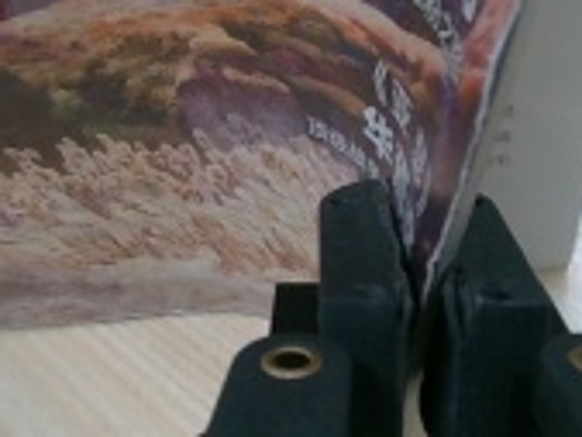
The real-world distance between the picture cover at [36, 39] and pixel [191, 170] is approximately 3.4 cm.
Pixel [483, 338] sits 7.6 cm from the camera.
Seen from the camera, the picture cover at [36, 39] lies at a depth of 12.5 cm.
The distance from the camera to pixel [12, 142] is 13.3 cm.
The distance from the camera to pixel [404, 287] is 8.3 cm.
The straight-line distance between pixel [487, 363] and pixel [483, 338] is 0.3 cm.
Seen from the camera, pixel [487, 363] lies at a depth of 7.6 cm.
